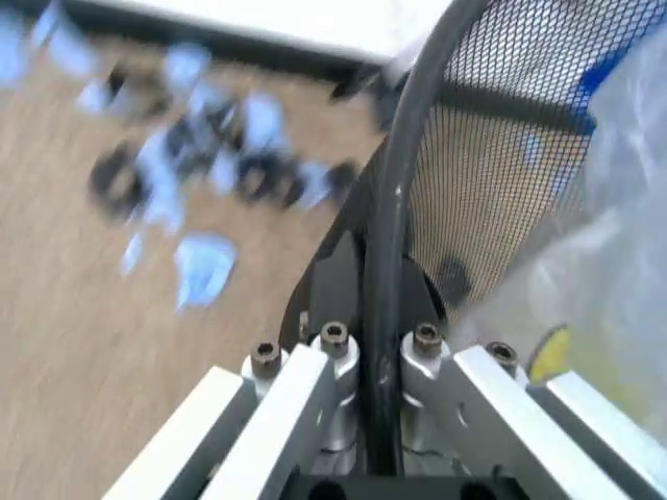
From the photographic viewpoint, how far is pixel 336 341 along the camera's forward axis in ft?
0.293

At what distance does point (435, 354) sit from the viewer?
0.089 meters

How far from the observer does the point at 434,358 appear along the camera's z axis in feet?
0.292

